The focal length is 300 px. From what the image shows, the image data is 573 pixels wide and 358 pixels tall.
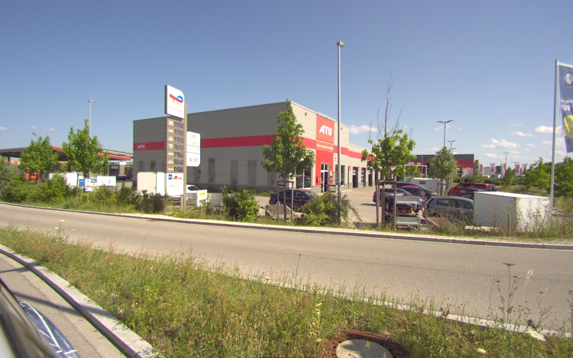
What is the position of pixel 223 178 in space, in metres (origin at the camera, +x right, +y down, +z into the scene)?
(-6.48, 0.10, 32.90)

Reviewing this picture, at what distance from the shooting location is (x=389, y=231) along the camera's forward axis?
1039 centimetres

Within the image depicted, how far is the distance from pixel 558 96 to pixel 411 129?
8.66 meters

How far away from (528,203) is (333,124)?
28.0m

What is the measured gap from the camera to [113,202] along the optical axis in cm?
1885

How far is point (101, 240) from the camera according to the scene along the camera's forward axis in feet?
26.3

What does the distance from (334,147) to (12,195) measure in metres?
31.9

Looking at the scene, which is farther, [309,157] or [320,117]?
[320,117]

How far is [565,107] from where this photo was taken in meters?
13.6

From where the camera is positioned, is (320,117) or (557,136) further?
(320,117)

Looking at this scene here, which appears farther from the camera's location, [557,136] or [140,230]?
[557,136]

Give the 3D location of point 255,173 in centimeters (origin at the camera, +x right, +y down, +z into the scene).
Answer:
(-270, -49, 3065)

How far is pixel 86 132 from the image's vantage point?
2007 centimetres

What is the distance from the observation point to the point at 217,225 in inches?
417

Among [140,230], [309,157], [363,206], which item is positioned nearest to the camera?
[140,230]

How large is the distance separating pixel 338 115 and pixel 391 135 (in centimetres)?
255

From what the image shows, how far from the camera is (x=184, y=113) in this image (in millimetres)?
15912

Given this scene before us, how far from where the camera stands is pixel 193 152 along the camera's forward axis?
55.2 feet

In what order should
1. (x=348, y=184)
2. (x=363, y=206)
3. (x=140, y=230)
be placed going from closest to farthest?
(x=140, y=230) < (x=363, y=206) < (x=348, y=184)

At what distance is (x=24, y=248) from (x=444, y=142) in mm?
32742

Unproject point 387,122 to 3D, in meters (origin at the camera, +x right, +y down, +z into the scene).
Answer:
(3.73, -1.93, 10.56)

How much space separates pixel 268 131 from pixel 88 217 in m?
19.0

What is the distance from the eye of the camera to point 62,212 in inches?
624
